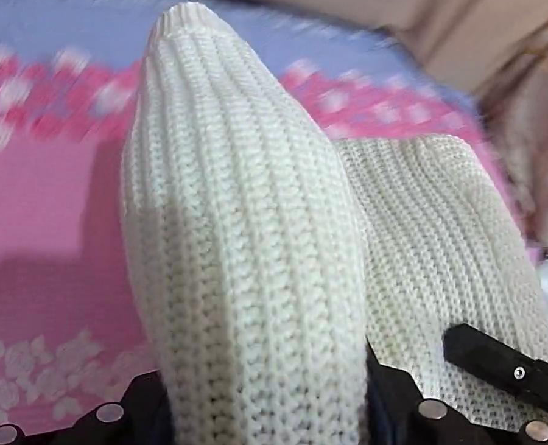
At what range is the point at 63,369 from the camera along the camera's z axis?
22.1 cm

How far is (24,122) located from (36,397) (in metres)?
0.242

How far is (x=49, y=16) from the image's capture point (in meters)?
0.355

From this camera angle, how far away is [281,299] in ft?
0.303

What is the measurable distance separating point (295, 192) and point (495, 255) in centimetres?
12.8

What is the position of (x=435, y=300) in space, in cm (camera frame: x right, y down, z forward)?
(7.8, 3.7, 16.7)

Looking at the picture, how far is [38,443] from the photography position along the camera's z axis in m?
0.065

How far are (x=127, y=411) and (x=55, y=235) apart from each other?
0.230 meters

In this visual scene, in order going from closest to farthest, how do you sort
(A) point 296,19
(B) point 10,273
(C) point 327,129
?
(B) point 10,273 → (C) point 327,129 → (A) point 296,19

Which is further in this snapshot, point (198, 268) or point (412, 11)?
point (412, 11)

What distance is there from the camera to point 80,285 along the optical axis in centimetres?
25.4

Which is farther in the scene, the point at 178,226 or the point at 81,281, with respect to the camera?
the point at 81,281

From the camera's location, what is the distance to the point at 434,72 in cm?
66.2

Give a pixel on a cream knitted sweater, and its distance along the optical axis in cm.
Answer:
(246, 237), 9.8 cm

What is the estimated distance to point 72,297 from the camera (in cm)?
24.7

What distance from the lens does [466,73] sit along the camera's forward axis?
26.53 inches

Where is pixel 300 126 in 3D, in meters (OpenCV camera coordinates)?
(0.009, -0.032, 0.122)

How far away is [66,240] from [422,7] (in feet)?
2.174
